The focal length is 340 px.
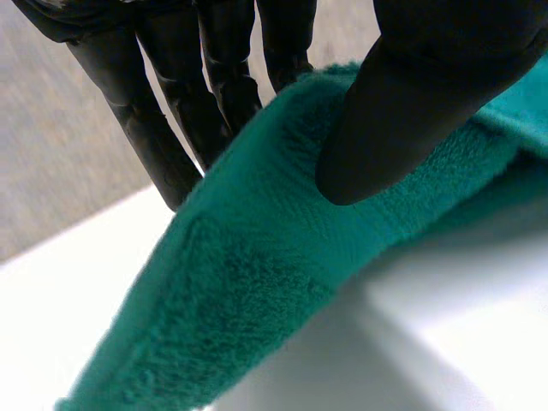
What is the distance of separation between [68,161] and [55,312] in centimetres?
34.1

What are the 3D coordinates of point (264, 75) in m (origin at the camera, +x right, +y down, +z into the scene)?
(-0.021, -0.255, 0.645)

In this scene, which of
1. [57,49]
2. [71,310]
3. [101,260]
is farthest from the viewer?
[57,49]

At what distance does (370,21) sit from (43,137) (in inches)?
25.67

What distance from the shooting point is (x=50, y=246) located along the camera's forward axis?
0.551 m

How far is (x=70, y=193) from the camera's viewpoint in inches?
23.10

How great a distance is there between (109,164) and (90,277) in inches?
11.81

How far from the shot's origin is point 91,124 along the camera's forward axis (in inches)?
22.30

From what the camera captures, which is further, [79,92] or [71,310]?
[79,92]

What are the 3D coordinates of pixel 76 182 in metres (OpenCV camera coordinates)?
(-0.347, -0.045, 0.585)

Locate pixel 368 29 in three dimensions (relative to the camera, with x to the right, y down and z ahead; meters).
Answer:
(0.194, -0.371, 0.691)

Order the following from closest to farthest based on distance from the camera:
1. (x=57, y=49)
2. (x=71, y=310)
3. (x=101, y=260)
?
(x=71, y=310), (x=101, y=260), (x=57, y=49)

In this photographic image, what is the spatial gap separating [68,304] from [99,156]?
1.117 ft

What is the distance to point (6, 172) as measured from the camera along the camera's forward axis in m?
0.544

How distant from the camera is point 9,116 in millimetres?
524

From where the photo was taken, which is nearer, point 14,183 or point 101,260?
point 101,260

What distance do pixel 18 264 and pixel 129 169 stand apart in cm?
23.3

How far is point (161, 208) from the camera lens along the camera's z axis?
1.518 ft

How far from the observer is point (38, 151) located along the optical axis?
0.552m

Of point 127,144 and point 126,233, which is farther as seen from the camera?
point 127,144

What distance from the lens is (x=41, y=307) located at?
13.50 inches

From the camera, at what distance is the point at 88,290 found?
32.9cm

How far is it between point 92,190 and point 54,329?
0.363 metres
